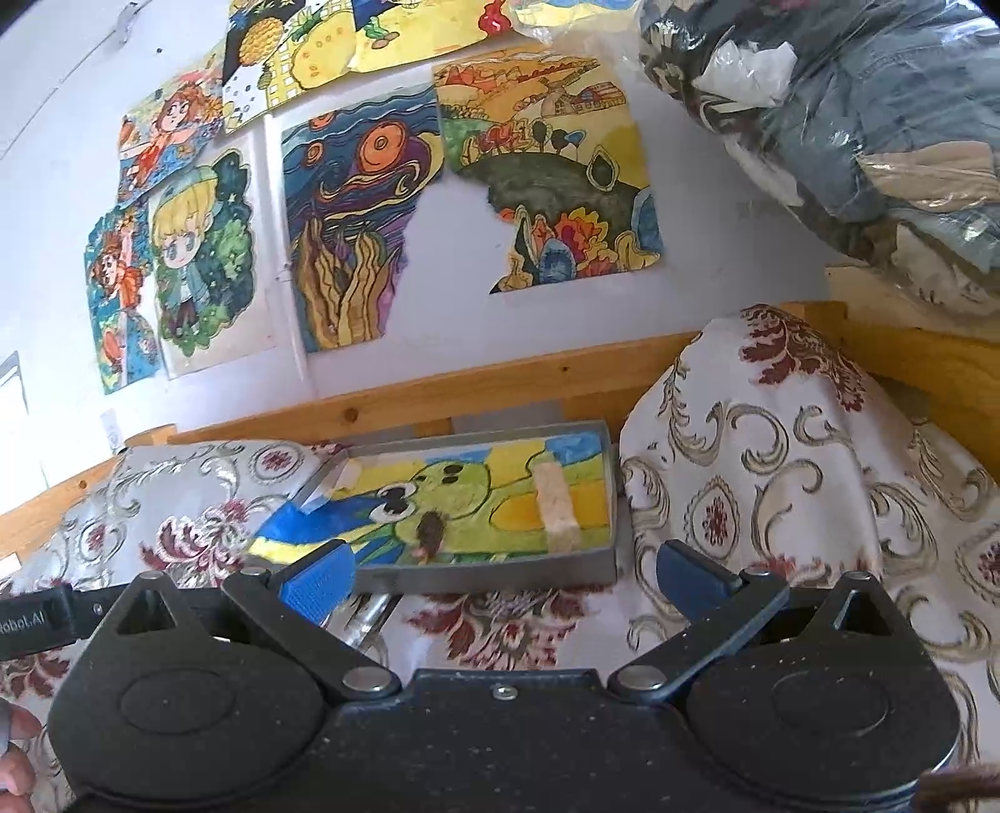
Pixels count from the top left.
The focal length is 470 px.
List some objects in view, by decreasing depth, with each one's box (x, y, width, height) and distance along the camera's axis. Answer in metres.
colorful drawing: [150, 149, 123, 227]; 0.642 m
colorful drawing: [282, 88, 161, 264]; 0.573 m
colorful drawing: [435, 51, 227, 242]; 0.533 m
colorful drawing: [249, 432, 361, 135]; 0.484 m
floral patterned fabric: [0, 442, 322, 371]; 0.440 m
gray shallow box: [296, 422, 323, 172]; 0.325 m
silver metal object: [618, 665, 48, 27]; 0.056 m
silver metal object: [342, 666, 50, 28]; 0.055 m
silver metal object: [491, 684, 27, 17]; 0.055 m

